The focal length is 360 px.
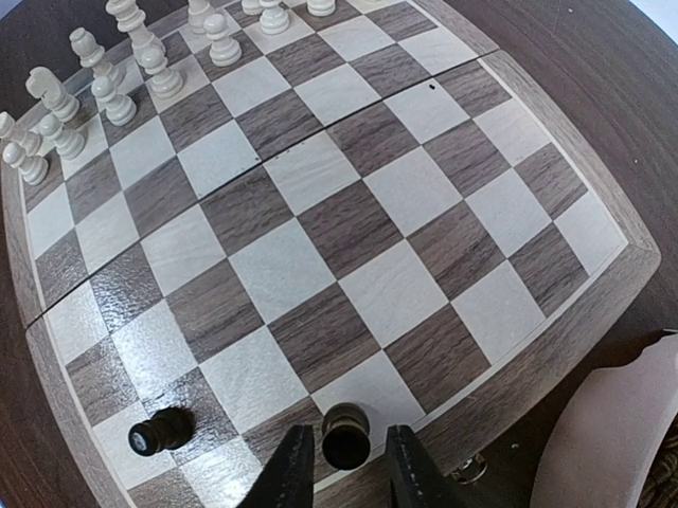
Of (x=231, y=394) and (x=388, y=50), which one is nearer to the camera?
(x=231, y=394)

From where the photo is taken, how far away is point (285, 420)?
117mm

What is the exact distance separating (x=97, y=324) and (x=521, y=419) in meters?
0.191

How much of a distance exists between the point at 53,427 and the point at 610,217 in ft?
1.003

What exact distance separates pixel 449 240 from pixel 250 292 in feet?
0.257

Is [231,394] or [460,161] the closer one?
[231,394]

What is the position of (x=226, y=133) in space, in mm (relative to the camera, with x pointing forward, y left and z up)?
(148, 52, 52)

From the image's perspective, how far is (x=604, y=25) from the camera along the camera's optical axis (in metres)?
0.218

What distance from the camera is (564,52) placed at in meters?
0.202

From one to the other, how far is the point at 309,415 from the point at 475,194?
0.108 metres

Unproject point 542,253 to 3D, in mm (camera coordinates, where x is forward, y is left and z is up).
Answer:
(135, -83, -1)

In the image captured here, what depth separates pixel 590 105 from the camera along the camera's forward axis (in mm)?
188

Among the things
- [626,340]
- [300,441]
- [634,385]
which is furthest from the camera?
[626,340]

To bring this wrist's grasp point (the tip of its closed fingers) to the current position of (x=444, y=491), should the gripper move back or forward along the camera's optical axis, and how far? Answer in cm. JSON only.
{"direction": "back", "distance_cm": 3.3}

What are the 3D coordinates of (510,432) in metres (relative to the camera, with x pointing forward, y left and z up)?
(0.137, -0.076, -0.083)

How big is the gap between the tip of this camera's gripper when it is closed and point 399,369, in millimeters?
38

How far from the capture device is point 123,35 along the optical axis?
0.673ft

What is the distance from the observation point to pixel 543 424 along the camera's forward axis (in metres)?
0.138

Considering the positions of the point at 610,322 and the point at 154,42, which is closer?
the point at 610,322

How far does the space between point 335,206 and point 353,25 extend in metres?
0.109

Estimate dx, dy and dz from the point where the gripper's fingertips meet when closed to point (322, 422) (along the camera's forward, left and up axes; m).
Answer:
(0.025, 0.009, -0.006)

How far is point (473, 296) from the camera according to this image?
130mm

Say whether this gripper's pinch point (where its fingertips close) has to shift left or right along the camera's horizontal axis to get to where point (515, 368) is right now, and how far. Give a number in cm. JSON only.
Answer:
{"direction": "right", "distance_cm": 6.4}

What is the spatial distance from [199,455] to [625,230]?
0.695 feet

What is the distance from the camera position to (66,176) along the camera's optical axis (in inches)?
5.68

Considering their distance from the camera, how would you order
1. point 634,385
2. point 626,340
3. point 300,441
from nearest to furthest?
1. point 300,441
2. point 634,385
3. point 626,340

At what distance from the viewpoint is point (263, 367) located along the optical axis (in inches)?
4.82
